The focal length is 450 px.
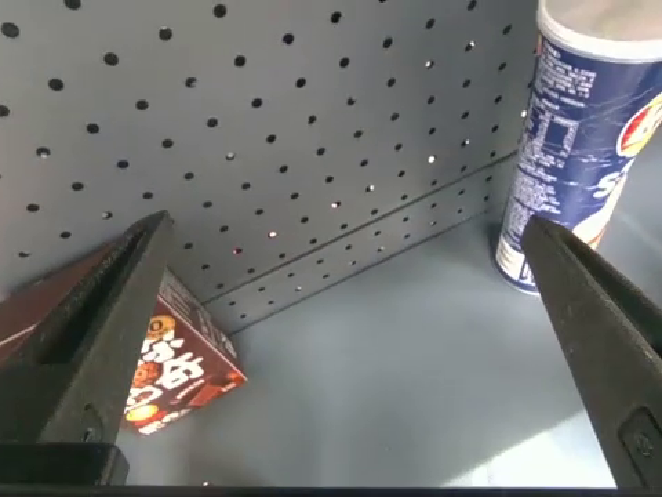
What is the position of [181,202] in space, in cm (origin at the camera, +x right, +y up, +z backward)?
(-8.6, 2.7, -25.8)

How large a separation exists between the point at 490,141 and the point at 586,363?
26.9 centimetres

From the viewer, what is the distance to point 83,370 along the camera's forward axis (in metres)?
0.076

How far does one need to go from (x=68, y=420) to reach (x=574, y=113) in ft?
0.744

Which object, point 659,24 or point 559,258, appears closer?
point 559,258

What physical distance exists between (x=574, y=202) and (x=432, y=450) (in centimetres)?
17.6

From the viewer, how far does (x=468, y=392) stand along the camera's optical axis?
31.3 cm

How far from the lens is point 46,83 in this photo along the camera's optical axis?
183mm

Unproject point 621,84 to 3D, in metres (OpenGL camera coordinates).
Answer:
(0.120, 0.068, -0.192)

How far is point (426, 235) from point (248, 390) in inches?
7.55

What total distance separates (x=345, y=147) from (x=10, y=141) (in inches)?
6.92

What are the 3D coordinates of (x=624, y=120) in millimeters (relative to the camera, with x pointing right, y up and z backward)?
(130, 57, -206)

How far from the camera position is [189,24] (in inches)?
7.61

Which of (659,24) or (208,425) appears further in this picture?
(208,425)

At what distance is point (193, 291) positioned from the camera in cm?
31.6

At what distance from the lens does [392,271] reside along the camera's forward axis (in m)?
0.381

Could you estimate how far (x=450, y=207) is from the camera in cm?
37.1

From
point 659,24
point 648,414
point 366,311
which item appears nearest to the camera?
point 648,414

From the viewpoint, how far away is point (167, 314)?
0.807 feet

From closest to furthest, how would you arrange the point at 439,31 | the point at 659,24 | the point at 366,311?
the point at 659,24 < the point at 439,31 < the point at 366,311

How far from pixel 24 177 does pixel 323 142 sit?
0.517 ft

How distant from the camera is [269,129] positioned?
249mm
